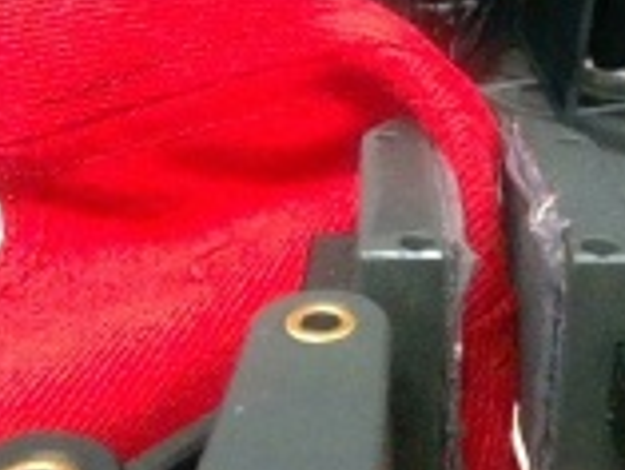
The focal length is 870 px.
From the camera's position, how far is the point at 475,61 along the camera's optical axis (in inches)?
86.52

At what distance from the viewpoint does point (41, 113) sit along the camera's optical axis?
0.435 feet

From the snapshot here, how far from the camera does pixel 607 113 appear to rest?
208.8cm

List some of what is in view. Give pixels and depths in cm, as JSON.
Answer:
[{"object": "red cloth", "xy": [141, 193], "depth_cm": 14.8}]

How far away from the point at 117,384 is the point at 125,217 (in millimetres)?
31

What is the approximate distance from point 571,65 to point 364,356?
1.88 meters

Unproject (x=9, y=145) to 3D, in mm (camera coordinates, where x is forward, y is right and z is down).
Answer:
(134, -45, -14)

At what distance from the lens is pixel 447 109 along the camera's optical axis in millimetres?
110

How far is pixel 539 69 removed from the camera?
2.09 metres

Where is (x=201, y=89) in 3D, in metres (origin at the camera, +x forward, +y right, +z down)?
(0.135, -0.017, -0.023)

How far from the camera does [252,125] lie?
0.14 m

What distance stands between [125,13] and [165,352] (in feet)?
0.17

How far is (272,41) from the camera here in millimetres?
132

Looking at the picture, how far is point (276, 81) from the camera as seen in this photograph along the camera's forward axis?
134 millimetres
